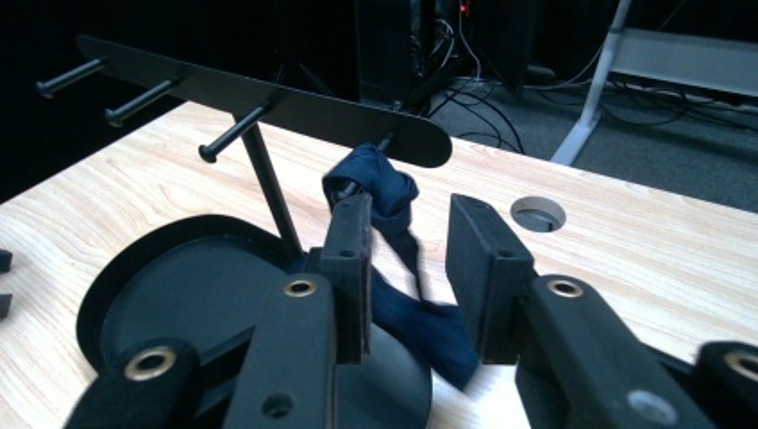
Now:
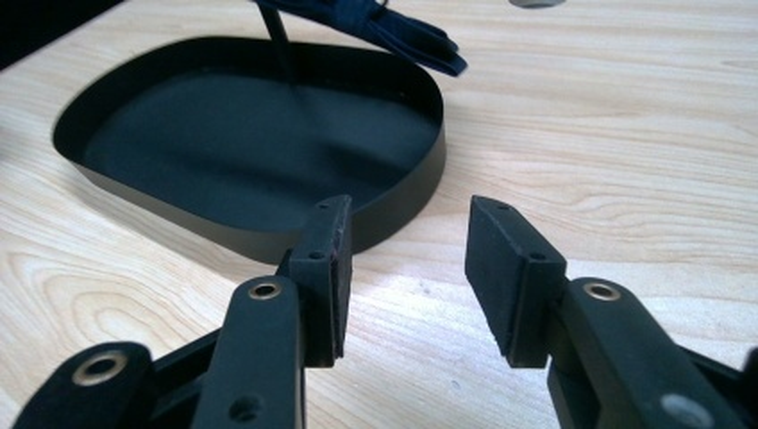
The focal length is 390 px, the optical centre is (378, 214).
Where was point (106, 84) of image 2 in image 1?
[132, 250]
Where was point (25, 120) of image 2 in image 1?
[52, 256]
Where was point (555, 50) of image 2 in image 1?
hidden
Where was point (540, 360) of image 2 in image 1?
on the gripper
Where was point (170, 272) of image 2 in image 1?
out of view
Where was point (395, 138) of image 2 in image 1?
[388, 381]
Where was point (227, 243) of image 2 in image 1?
out of view
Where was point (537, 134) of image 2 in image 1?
[516, 408]
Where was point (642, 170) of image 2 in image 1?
out of view
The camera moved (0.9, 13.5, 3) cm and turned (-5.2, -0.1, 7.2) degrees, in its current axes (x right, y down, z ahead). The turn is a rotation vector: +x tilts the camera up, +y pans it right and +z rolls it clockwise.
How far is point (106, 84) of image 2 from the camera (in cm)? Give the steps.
Same point in image 1: (132, 250)
Lens distortion: small
With the camera's turn undone = (132, 250) rotated by (5.2, 0.1, -7.2) degrees = (139, 245)
Shift in y = 245 - 84 = 161 px
Pixels from centre = 245 - 214 = 31 px
Depth = (focal length * move down - pixels from centre * move ahead) / shift = (390 * 13.5 - 31 * 3) / 161 = (5265 - 93) / 161 = 5172 / 161 = 32.1 cm
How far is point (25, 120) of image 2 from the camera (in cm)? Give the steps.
Same point in image 1: (52, 256)
Lens distortion: small
With the camera's turn undone = (52, 256) rotated by (5.2, 0.1, -7.2) degrees = (62, 260)
Shift in y = 260 - 120 = 140 px
Pixels from centre = 260 - 214 = 46 px
Depth = (focal length * move down - pixels from centre * move ahead) / shift = (390 * 13.5 - 46 * 3) / 140 = (5265 - 138) / 140 = 5127 / 140 = 36.6 cm
